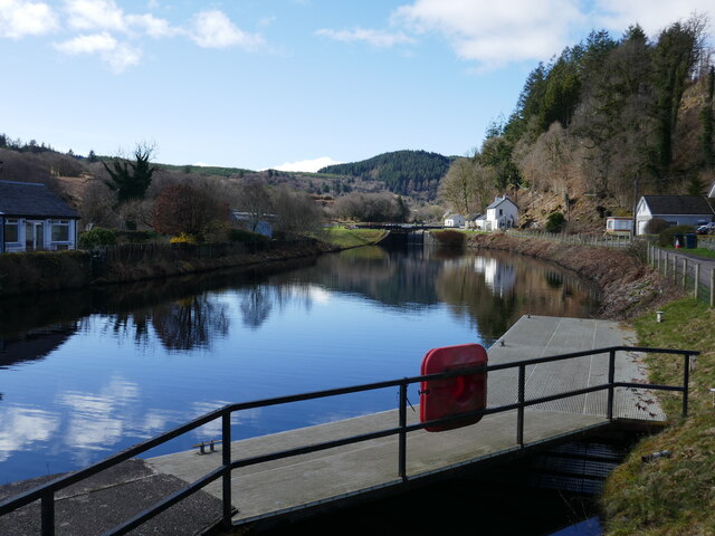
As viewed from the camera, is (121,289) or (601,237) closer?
(121,289)

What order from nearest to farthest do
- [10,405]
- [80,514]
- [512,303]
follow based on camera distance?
[80,514] → [10,405] → [512,303]

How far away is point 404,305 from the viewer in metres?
33.2

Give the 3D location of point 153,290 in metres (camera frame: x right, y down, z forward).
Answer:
(-11.95, 1.34, 38.25)

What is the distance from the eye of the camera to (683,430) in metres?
8.83

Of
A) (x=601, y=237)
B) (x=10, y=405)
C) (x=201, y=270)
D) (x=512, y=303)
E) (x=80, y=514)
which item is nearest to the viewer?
(x=80, y=514)

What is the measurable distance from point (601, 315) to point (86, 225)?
154 ft

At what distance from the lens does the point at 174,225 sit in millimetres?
54500

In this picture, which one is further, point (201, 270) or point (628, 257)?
point (201, 270)

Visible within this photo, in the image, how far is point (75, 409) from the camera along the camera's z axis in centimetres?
1422

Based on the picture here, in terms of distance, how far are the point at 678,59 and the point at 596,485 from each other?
74250 mm

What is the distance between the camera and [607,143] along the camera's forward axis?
257 feet

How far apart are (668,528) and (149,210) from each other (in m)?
63.2

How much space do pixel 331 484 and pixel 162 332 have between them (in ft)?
62.4

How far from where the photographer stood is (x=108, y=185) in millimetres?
67500

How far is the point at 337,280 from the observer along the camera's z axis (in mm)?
46406

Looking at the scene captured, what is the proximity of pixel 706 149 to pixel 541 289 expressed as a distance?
148 ft

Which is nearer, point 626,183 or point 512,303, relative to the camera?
point 512,303

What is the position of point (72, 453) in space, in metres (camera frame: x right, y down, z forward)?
(-4.94, 3.22, 11.29)

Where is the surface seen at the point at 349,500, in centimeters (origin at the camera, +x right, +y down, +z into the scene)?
(-9, 240, 673)

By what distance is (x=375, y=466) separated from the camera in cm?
764

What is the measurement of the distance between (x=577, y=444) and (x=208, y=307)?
24082 mm

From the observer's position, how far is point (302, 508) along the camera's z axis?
643cm
